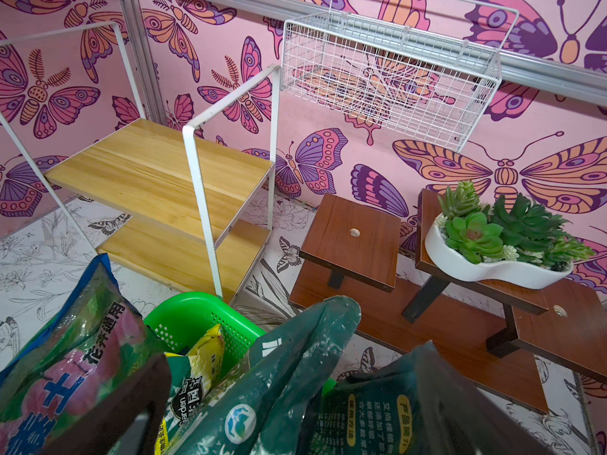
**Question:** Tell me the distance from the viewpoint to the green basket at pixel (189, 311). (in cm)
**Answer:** 39.7 cm

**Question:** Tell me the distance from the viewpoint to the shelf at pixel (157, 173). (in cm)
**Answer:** 39.3 cm

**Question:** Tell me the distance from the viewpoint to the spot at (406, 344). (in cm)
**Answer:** 48.8 cm

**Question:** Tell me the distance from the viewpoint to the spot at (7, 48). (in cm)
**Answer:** 45.8 cm

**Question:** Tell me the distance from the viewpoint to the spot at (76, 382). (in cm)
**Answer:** 22.8 cm

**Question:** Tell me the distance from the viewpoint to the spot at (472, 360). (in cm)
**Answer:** 48.9 cm

